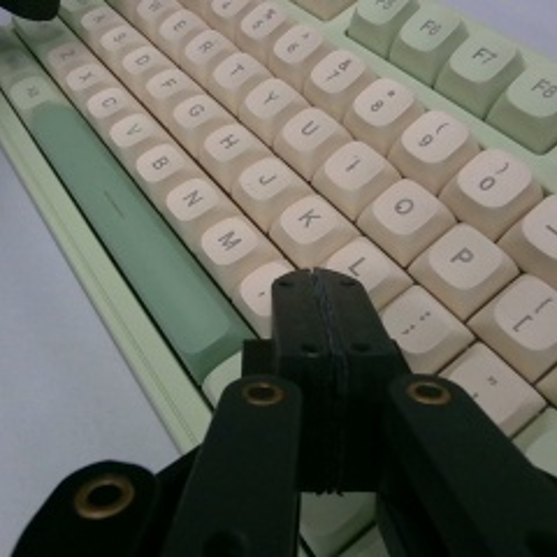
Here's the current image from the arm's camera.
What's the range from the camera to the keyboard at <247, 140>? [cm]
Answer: 14.7 centimeters.
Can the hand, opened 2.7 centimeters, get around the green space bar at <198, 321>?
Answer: Yes.
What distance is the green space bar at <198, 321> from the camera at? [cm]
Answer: 12.2 centimeters.
